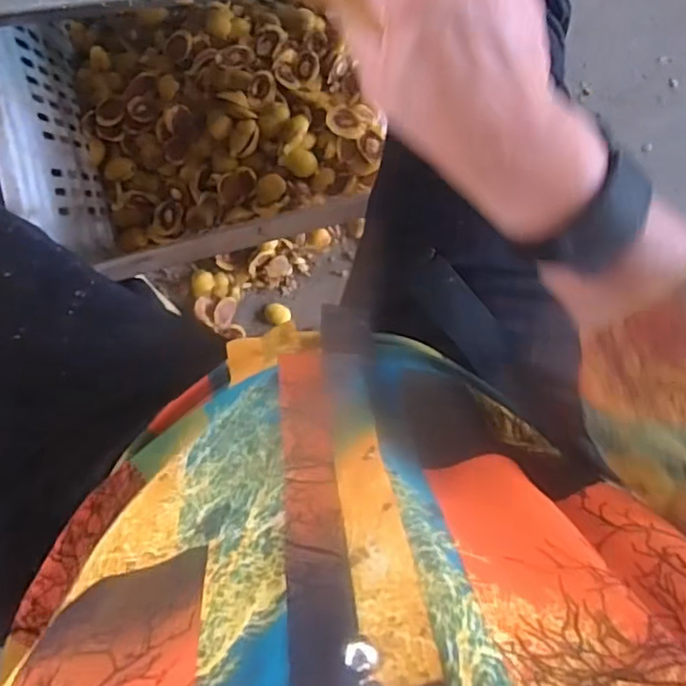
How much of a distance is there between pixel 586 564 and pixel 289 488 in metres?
0.116

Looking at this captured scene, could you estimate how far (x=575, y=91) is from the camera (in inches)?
28.49

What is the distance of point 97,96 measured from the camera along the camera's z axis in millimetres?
615

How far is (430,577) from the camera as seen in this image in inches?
8.85

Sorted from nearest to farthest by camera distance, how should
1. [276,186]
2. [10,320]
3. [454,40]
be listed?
[454,40] < [10,320] < [276,186]

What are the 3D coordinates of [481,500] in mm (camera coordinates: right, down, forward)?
(56, 58, 267)

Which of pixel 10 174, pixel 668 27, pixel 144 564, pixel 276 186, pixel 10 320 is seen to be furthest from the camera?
pixel 668 27

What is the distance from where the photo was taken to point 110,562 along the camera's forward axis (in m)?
0.258

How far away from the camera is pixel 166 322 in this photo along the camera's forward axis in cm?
42.9

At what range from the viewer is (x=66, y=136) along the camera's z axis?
0.557 meters

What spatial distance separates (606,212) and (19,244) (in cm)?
35.2

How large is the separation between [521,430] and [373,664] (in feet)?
0.598

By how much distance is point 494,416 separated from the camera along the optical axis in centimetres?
34.8

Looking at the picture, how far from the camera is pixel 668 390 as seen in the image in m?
0.260

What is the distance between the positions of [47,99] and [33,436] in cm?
32.8

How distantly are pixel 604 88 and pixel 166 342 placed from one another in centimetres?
63.8

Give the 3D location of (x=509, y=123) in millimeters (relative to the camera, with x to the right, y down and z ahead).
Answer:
(63, -84, 218)

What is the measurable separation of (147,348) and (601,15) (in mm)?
702

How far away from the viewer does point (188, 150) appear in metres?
0.618

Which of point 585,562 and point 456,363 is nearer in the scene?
point 585,562

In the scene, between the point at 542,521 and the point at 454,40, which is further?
the point at 542,521

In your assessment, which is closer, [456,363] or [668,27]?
[456,363]

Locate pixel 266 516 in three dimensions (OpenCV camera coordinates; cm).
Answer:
(-3.1, 6.4, 26.9)
